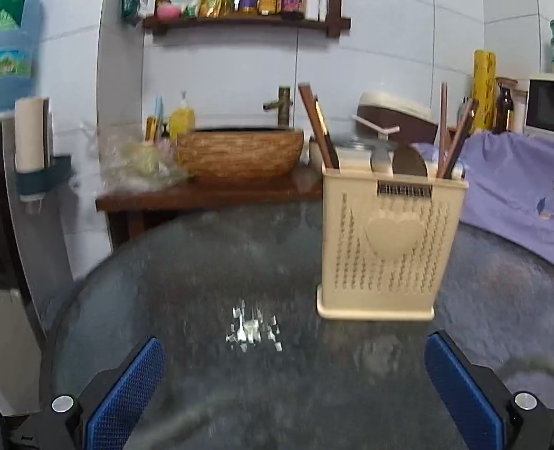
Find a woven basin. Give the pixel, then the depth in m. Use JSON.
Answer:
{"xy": [238, 151], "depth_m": 0.807}

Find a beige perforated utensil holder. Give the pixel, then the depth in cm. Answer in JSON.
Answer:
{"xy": [389, 246], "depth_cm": 29.7}

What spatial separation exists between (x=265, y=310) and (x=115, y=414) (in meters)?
0.284

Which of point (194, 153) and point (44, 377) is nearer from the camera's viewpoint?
point (44, 377)

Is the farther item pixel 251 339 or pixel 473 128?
pixel 473 128

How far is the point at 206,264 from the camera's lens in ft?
1.486

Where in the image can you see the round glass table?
(191, 267)

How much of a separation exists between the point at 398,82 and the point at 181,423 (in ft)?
4.457

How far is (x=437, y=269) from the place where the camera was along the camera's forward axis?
0.302m

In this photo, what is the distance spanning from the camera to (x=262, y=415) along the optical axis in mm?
215

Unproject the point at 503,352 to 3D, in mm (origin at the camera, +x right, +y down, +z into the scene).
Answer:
(235, 131, 258)

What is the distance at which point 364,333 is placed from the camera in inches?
12.12

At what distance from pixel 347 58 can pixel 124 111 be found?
850 mm

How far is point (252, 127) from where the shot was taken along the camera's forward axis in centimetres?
112.0

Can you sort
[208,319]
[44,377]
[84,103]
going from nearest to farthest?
[44,377], [208,319], [84,103]

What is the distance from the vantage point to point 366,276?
31.3 cm

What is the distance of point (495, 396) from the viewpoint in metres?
0.063

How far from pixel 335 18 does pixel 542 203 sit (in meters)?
0.962

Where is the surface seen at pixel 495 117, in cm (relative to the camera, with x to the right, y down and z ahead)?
(80.4, -41.6, 95.8)

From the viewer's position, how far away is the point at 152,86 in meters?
1.105
